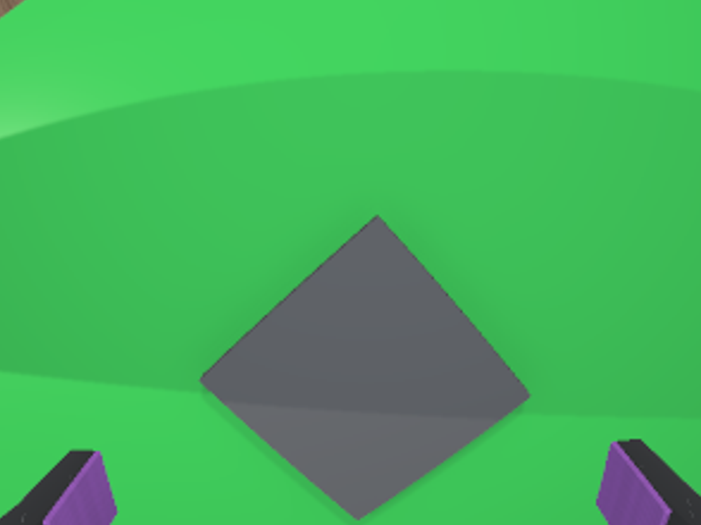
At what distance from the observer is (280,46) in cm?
15.2

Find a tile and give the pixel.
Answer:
(365,373)

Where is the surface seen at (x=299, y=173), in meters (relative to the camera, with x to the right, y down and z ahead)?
(-0.016, -0.028, 0.161)

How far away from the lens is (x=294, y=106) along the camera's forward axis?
157 mm

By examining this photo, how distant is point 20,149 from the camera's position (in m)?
0.159

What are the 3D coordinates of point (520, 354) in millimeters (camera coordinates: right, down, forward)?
(60, 31, 174)

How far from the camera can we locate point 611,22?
147mm

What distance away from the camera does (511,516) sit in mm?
191

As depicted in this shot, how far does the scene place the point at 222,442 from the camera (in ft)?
0.603

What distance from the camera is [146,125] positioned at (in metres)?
0.158

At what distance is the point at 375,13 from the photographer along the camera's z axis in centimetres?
15.0
